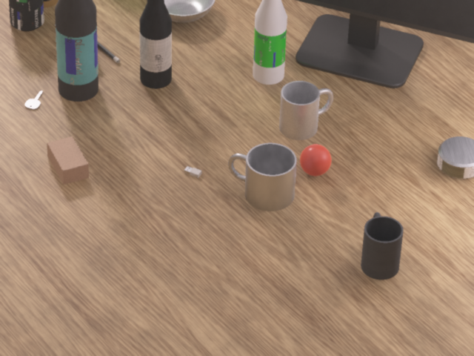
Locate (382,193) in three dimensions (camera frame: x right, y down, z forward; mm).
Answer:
(259, 28, 3484)

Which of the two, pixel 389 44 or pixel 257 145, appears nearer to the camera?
pixel 257 145

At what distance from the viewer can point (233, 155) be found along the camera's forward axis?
3448 mm

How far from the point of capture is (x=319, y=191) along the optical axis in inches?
137.17

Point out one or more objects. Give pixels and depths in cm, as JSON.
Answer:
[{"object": "box", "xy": [67, 160], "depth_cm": 347.9}, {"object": "ball", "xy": [315, 160], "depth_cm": 347.6}]

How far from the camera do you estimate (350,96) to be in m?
3.69

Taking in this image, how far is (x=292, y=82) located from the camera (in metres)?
3.58

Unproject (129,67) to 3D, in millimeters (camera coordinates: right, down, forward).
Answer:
(-206, -212, 3737)

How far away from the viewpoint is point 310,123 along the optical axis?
3.57m

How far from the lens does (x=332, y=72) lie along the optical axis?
3.73 metres

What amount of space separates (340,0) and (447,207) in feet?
1.64

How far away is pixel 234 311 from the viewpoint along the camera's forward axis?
3.26m

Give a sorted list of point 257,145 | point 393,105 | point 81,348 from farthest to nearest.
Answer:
point 393,105 → point 257,145 → point 81,348

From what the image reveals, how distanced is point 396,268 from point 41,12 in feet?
3.07

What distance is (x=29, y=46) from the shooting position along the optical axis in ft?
12.39

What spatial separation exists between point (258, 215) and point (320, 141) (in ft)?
0.77

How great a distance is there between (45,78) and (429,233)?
809mm

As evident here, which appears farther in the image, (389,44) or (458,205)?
(389,44)
